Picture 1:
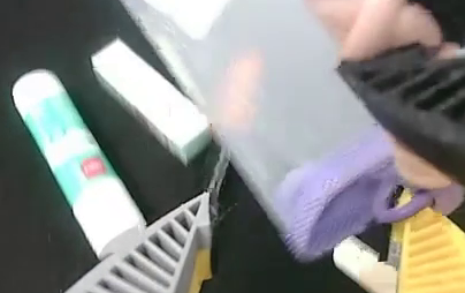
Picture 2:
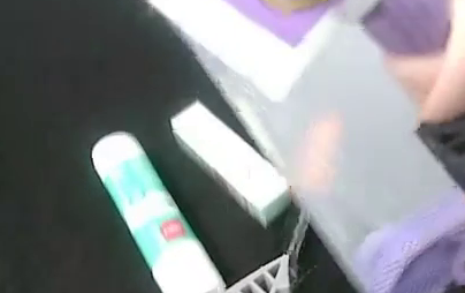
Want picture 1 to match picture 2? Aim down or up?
up
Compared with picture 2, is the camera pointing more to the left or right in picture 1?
right
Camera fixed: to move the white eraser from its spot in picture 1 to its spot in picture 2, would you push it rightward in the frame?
yes
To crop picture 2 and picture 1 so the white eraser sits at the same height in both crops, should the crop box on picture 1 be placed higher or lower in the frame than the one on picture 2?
higher
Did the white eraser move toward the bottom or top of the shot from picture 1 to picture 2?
bottom
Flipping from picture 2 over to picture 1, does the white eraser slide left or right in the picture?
left
